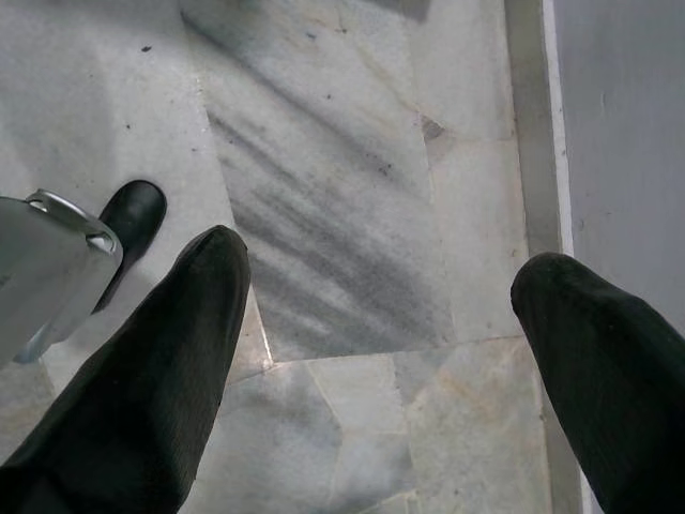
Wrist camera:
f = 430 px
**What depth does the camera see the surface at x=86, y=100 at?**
about 54.6 cm

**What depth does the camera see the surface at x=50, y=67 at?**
about 53.1 cm

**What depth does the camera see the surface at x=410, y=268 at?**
about 69.9 cm

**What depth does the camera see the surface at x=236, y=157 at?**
about 60.9 cm

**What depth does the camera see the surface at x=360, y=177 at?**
about 65.7 cm

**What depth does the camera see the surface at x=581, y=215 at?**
about 66.1 cm

